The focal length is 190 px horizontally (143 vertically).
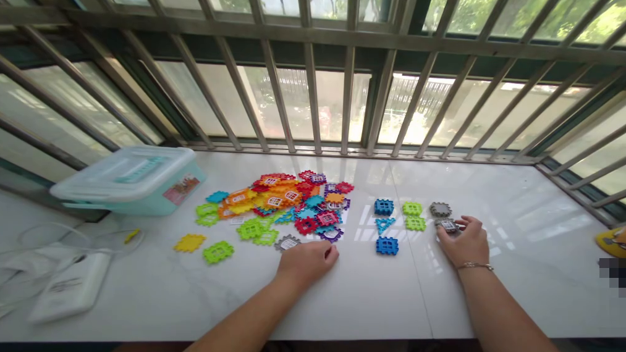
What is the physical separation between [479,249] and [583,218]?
0.551 metres

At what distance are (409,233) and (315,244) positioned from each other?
0.814 feet

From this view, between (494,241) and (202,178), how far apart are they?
135.3 centimetres

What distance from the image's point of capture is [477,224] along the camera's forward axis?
0.358 m

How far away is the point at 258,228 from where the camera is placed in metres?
0.496

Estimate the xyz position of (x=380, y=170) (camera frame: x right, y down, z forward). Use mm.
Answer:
(314, -35, 850)

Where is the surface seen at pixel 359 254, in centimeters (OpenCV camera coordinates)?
(10.8, 24.2, 41.0)

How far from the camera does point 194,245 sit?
0.488m

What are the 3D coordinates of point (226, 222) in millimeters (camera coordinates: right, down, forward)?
(-217, 164, 536)

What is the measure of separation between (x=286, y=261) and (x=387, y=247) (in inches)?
9.05

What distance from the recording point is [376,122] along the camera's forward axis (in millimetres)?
623

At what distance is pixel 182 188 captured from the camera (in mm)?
606

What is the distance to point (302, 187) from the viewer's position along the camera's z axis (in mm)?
600

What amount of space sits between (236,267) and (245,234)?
3.80 inches

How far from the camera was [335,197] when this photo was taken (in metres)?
0.545

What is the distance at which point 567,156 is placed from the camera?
59.4 cm

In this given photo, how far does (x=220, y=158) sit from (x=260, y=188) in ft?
1.139

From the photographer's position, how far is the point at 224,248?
465 mm
